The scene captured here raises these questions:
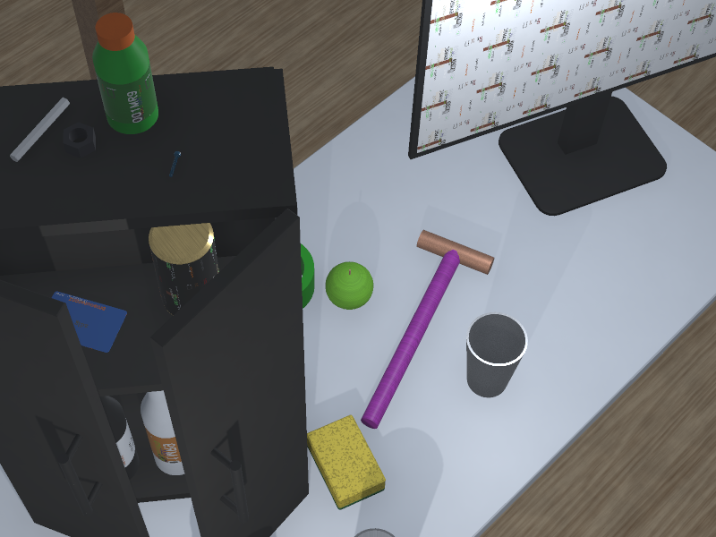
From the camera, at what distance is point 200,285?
1266mm

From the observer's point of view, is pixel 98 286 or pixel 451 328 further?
pixel 451 328

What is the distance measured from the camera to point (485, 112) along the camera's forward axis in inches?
64.85

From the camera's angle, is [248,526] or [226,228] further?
[248,526]

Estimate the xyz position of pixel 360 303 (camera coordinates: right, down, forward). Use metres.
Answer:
(0.003, 0.049, 1.676)

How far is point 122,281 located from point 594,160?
815 millimetres

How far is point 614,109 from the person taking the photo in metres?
1.899

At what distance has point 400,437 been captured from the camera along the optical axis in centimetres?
160.6

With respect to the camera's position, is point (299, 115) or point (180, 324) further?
point (299, 115)

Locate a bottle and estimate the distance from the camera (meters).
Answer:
(124, 75), 1.005 meters

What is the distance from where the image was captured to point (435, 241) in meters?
1.741

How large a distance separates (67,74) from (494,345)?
1857 mm

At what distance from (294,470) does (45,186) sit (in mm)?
549

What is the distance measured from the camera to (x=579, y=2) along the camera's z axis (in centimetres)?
153.3

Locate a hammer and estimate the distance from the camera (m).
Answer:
(422, 316), 1.675 m

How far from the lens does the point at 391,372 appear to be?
1.628 meters

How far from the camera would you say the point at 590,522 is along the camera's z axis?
8.241ft

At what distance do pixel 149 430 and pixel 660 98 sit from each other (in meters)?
2.057

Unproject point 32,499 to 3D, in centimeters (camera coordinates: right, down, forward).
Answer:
(-38.7, 27.5, 144.4)
